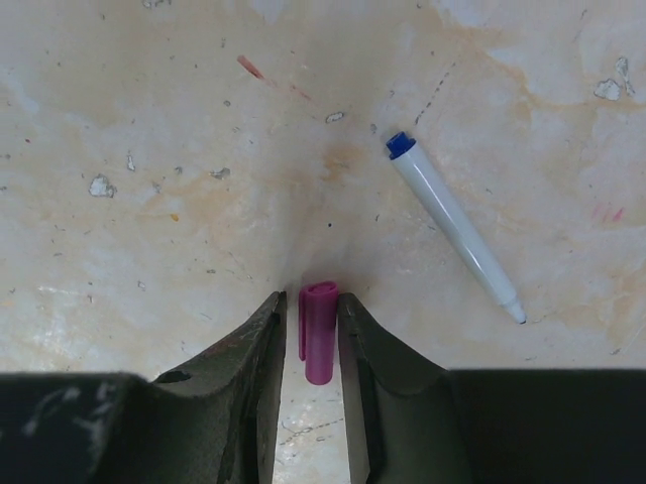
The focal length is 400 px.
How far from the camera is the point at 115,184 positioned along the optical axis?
13.8 cm

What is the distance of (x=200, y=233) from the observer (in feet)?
0.470

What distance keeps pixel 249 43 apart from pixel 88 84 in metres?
0.054

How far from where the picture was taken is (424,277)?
147mm

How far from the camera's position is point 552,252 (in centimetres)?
14.2

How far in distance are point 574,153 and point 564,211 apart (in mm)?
20

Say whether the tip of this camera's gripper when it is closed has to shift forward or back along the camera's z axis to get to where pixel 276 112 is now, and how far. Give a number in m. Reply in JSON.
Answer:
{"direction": "back", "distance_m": 0.022}

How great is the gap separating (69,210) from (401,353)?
12.7 centimetres

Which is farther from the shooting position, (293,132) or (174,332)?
(174,332)

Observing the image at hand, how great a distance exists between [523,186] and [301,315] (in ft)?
0.297

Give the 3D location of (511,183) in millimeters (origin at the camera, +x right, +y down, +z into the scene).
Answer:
(64, -21, 133)

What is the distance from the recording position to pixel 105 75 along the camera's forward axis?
4.92 inches

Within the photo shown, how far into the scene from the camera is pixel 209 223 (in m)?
0.142

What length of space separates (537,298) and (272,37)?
131 millimetres

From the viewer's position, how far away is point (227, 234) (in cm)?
14.3

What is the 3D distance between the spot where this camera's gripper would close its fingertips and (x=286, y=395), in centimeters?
5.0

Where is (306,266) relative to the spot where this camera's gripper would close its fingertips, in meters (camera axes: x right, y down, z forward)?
(-0.002, -0.012, -0.002)

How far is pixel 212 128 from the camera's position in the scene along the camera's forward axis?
130 mm

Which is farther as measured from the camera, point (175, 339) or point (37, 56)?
point (175, 339)

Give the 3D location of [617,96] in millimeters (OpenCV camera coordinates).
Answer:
(92, -47, 122)

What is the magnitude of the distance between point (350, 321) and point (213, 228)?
0.063m

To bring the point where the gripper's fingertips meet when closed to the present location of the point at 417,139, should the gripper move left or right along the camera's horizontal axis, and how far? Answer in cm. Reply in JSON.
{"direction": "right", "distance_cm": 3.5}

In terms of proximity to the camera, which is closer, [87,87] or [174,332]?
[87,87]

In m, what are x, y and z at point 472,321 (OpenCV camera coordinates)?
(0.058, 0.029, 0.153)

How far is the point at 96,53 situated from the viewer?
4.83 inches
